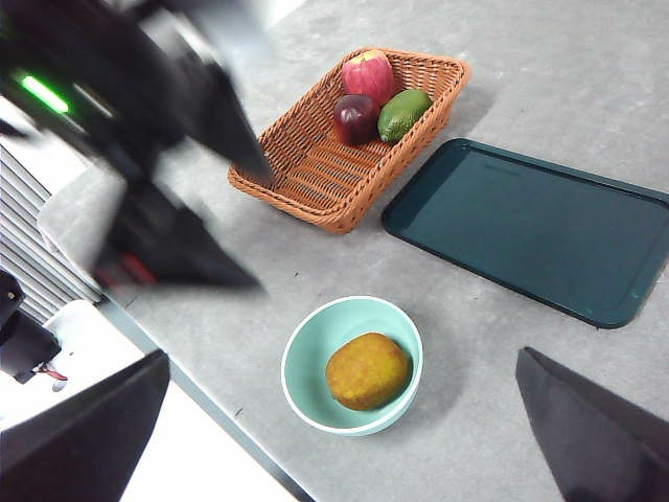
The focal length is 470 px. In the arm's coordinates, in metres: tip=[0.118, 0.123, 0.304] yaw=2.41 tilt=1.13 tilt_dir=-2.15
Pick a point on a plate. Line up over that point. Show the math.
Plate: at (534, 229)
Where the gripper would land: below the picture
Error right in the picture ~ 0.115 m
Error up in the picture ~ 0.276 m
Picture right, in the arm's axes = (cos(yaw), sin(yaw)) = (cos(2.41), sin(2.41)) = (-0.744, 0.668)
Picture up, in the arm's axes = (-sin(yaw), cos(yaw)) = (-0.668, -0.744)
Move = error right * picture right + error up * picture up = 0.115 * (-0.744, 0.668) + 0.276 * (-0.668, -0.744) = (-0.270, -0.129) m
Goal = tip + move = (0.118, 0.123) + (-0.270, -0.129) = (-0.152, -0.006) m
Distance to move = sqrt((-0.270)**2 + (-0.129)**2) = 0.299 m
Lined up already (within 0.02 m)? 0.299 >= 0.02, so no
